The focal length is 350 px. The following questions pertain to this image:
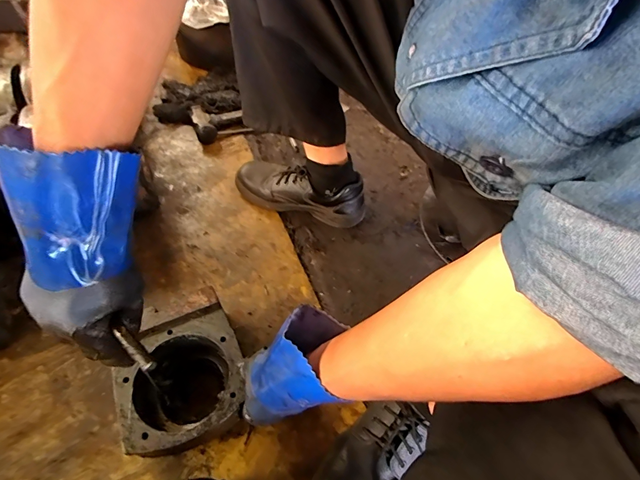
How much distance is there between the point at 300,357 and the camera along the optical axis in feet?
1.031

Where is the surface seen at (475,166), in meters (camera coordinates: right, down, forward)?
(0.090, -0.043, 0.203)

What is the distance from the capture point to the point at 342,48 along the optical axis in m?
0.448

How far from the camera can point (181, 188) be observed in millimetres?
759

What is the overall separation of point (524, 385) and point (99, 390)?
567 mm

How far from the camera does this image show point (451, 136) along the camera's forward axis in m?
0.187

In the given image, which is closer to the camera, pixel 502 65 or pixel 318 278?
pixel 502 65

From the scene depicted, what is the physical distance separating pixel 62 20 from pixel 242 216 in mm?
500

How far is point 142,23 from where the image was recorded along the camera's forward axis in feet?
0.794

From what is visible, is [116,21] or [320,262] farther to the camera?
[320,262]

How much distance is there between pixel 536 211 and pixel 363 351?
0.543 ft

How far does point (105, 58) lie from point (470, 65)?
0.233m

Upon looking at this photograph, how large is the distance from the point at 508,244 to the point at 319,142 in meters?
0.448

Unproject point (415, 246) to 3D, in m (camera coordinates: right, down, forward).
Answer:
(0.188, 0.013, 0.688)

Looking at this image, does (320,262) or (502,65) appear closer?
(502,65)

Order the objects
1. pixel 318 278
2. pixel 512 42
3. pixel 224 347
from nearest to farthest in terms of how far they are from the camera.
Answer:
pixel 512 42
pixel 224 347
pixel 318 278

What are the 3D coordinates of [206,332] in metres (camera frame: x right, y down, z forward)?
(-0.158, 0.129, 0.491)

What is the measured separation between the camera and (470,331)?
19.9 cm

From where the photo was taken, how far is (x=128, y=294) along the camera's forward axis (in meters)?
0.312

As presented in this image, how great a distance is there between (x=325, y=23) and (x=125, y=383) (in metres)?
0.521

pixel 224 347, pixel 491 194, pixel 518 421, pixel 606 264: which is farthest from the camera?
pixel 224 347

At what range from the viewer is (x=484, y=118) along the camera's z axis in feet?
0.539

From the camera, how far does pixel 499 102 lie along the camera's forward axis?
0.526ft
